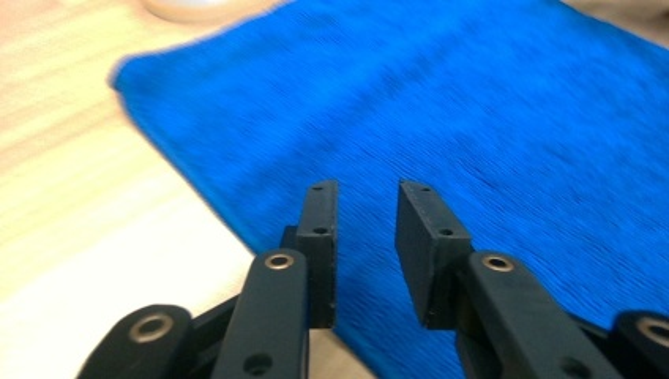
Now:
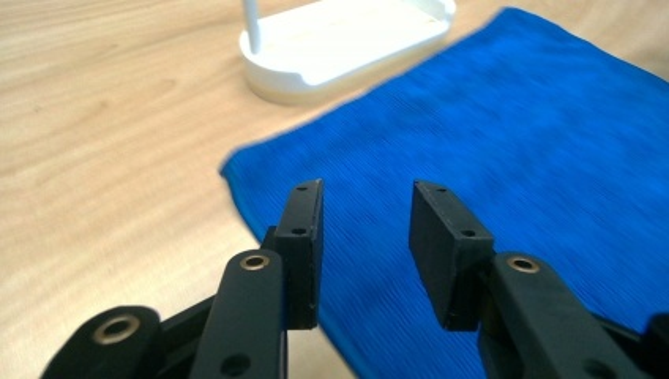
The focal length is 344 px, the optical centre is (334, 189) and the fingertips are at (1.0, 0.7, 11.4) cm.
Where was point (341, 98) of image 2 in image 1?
[245, 14]
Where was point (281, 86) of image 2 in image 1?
[176, 1]
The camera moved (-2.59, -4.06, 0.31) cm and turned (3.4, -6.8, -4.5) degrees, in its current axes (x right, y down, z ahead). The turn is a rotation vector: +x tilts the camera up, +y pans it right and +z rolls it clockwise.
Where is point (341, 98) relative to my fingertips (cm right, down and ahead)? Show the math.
Match in image 1: (245, 14)
Lens distortion: small
Corrected for the turn = (245, 14) rotated by (-3.4, 6.8, 4.5) degrees = (302, 38)
Parallax in y = 38 - 98 = -60 px
Pixels from centre = 38 - 189 = -151 px
Depth = (focal length * move down - pixels from centre * move ahead) / parallax = (344 * (-4.06) - (-151) * 0.31) / (-60) = (-1396.64 - (-46.81)) / (-60) = -1349.83 / (-60) = 22.5 cm
Right of the camera = (x - centre x) * depth / focal length = (341 - 334) * 22.5 / 344 = 0.5 cm
Down from the camera = (y - centre y) * depth / focal length = (98 - 189) * 22.5 / 344 = -6.0 cm
From the fingertips = (right, down, depth) - fingertips = (0.5, -6.0, 22.5) - (1.0, 0.7, 11.4) = (-0.5, -6.7, 11.1) cm
Between the fingers? no
